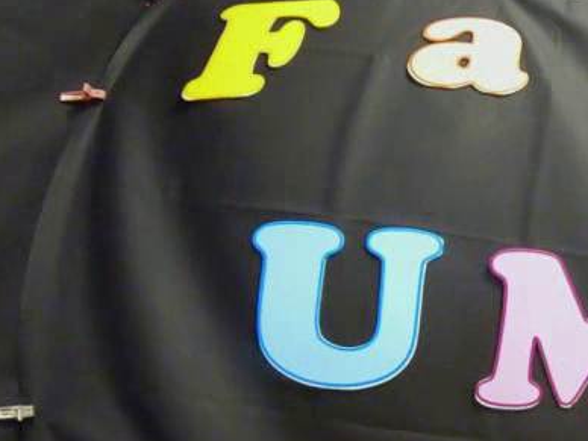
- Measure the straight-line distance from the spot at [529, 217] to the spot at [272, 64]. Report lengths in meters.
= 0.677
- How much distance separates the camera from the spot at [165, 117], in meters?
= 1.104
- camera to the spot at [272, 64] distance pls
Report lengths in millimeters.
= 1058
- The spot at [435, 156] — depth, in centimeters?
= 87.0
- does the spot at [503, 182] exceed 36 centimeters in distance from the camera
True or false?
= True.
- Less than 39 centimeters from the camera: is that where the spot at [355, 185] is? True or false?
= False.
